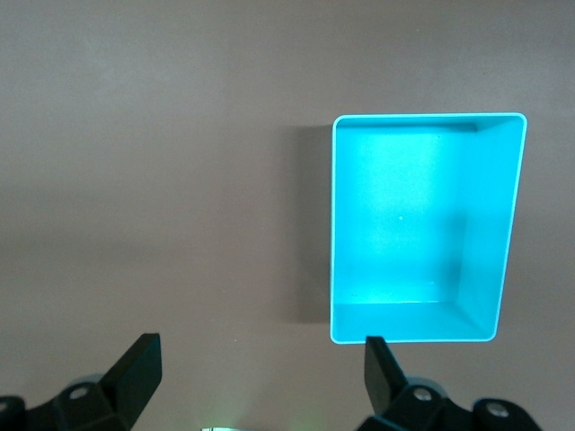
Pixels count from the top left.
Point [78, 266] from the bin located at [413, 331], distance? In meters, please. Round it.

My estimate is 0.55 m.

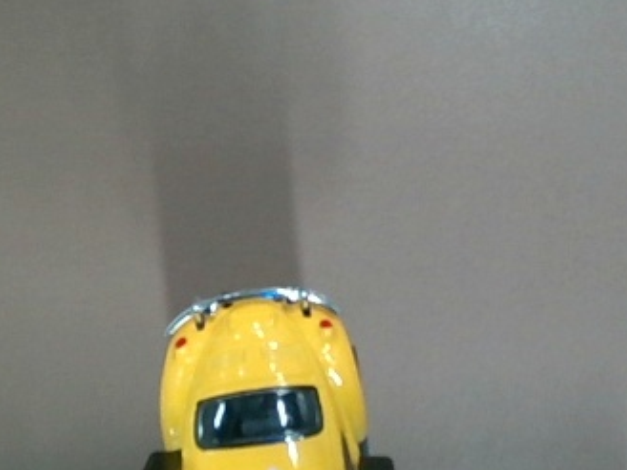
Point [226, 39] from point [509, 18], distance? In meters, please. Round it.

My estimate is 0.10 m.

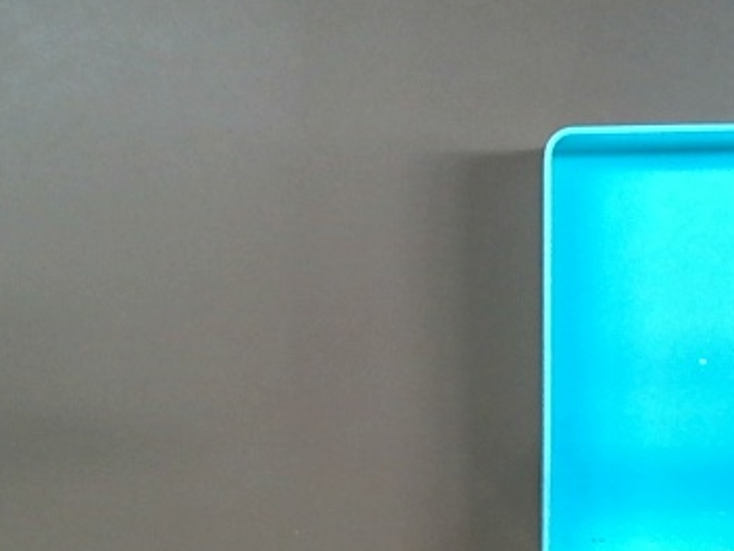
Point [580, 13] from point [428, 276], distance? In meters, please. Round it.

My estimate is 0.20 m.

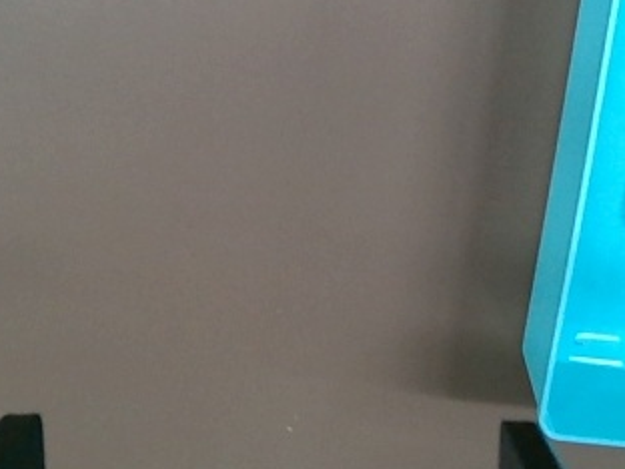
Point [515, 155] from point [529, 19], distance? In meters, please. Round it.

My estimate is 0.10 m.

